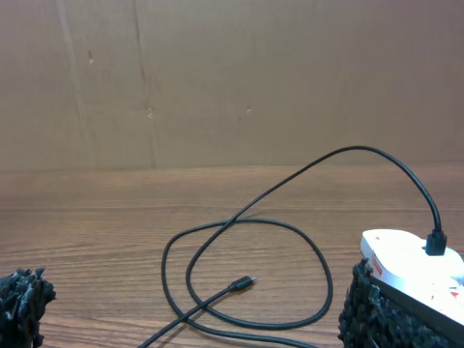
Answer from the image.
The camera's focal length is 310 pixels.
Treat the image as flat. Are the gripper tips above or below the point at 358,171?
below
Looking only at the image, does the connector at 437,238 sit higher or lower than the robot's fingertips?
higher
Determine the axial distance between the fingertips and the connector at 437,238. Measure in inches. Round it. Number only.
6
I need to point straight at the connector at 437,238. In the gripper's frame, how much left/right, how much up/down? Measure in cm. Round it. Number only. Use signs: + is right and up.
[20, -9]
